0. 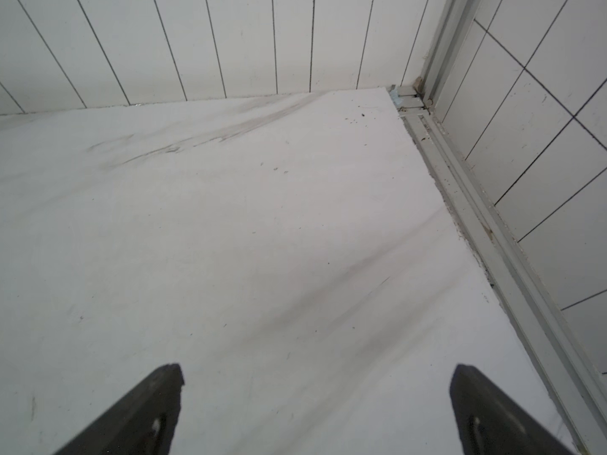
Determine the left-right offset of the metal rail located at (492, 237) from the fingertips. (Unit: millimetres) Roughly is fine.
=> 191 mm to the right.
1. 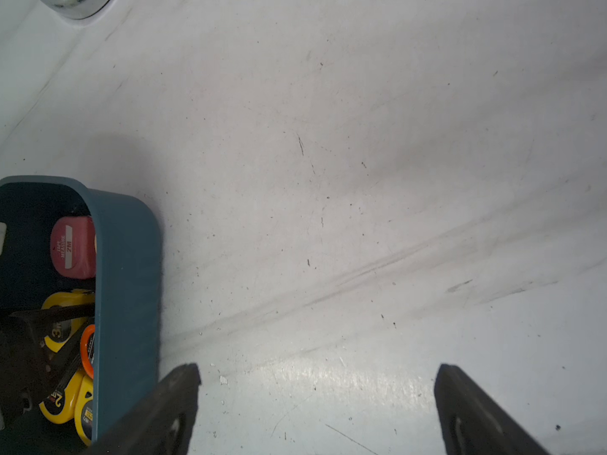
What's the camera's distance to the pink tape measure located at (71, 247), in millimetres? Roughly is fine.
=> 279 mm.
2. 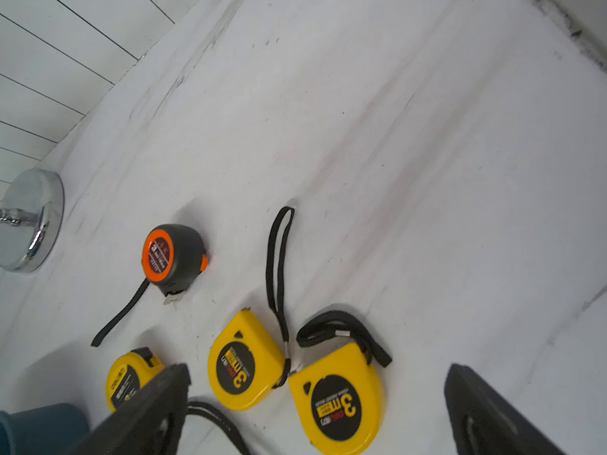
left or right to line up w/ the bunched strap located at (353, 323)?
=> Right.
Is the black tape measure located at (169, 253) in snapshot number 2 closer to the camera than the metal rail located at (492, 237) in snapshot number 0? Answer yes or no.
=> Yes.
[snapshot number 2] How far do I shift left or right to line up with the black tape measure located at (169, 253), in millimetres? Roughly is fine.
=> 132 mm to the left.
